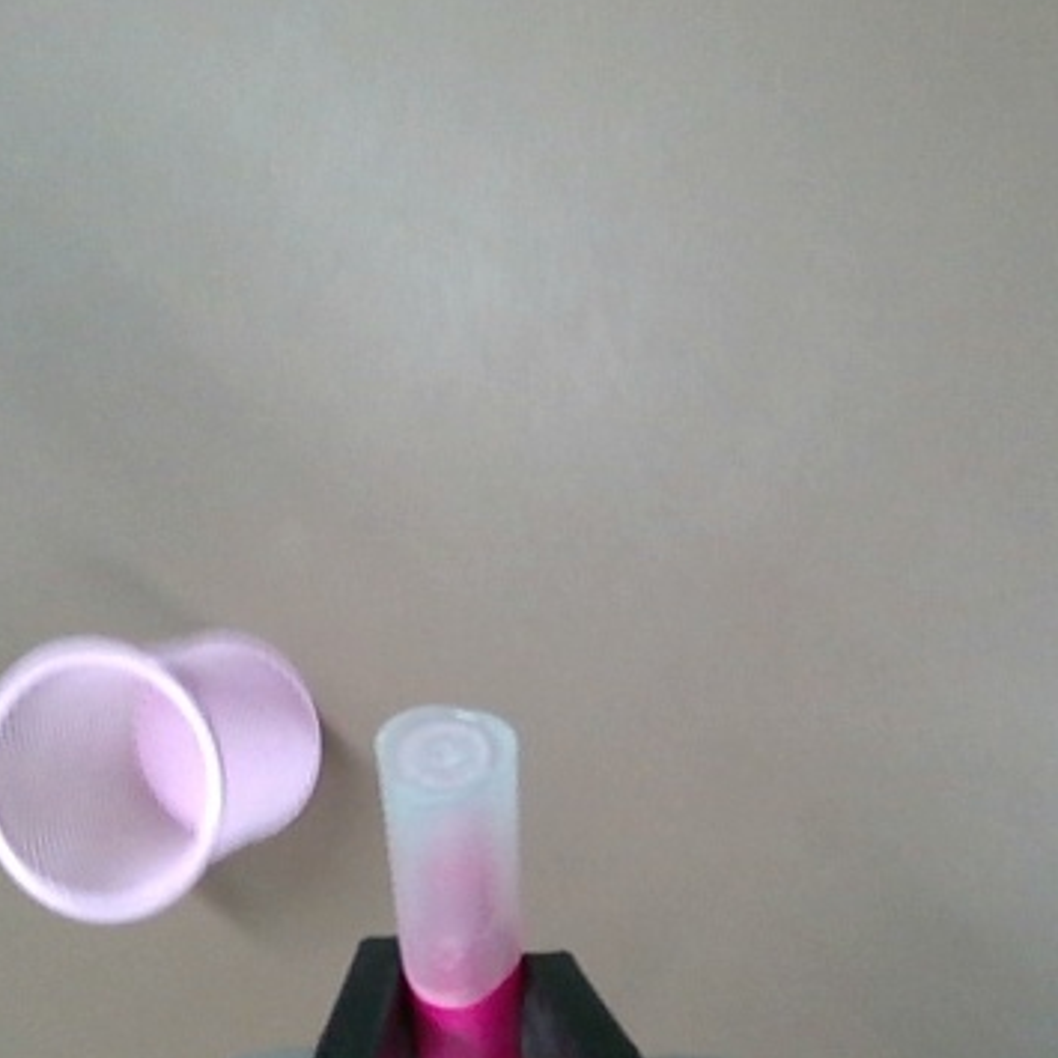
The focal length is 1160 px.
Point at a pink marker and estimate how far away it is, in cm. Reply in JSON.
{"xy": [451, 764], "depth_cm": 12.3}
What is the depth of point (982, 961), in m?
0.422
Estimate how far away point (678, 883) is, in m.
0.440
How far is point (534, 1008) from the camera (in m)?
0.144
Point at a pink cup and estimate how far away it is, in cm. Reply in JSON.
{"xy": [132, 764], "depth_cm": 46.8}
